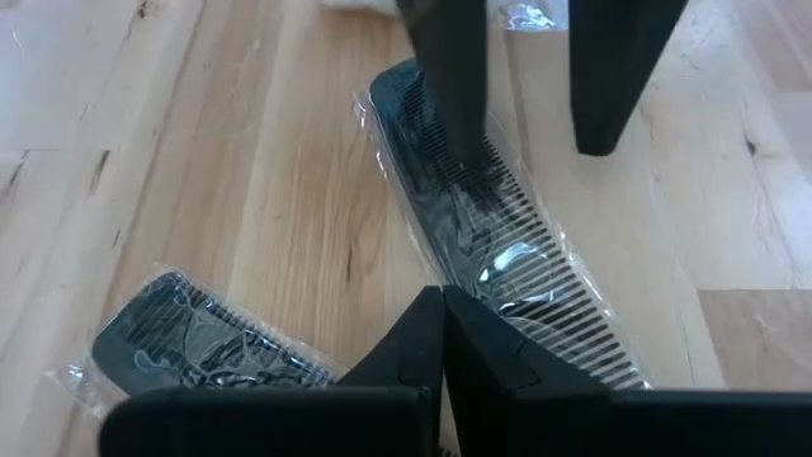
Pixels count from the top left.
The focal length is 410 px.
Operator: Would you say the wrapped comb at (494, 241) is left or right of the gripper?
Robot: Confirmed: right.
